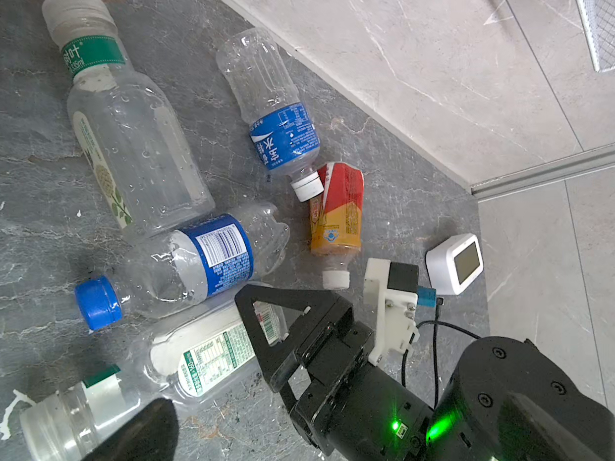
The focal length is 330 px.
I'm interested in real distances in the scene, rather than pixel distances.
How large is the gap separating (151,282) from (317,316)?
0.12 metres

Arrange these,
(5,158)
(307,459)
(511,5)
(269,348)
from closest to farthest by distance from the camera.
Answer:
(269,348)
(5,158)
(307,459)
(511,5)

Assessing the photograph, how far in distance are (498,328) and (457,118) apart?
47.2 cm

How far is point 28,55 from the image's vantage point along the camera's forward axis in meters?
0.26

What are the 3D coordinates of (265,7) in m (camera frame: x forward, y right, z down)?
(0.418, -0.049, -0.258)

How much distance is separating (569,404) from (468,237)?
0.50 m

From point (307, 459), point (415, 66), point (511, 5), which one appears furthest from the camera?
point (415, 66)

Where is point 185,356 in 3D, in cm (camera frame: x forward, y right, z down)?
(23.2, -8.0, 7.9)

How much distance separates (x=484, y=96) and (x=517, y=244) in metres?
0.38

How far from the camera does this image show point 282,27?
441 millimetres

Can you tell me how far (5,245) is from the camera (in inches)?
9.14

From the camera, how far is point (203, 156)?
33.2 cm

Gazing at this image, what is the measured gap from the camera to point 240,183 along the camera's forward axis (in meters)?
0.35

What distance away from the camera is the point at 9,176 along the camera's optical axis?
0.24 meters

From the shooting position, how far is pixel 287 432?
335 mm

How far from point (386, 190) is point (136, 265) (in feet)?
1.27

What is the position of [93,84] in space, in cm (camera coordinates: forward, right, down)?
(23.6, -14.0, -9.0)

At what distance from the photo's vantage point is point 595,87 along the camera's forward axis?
0.49 m

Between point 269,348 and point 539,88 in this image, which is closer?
point 269,348

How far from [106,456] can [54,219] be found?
0.23 m

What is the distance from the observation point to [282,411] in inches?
13.21

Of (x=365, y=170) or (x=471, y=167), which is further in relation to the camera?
(x=471, y=167)
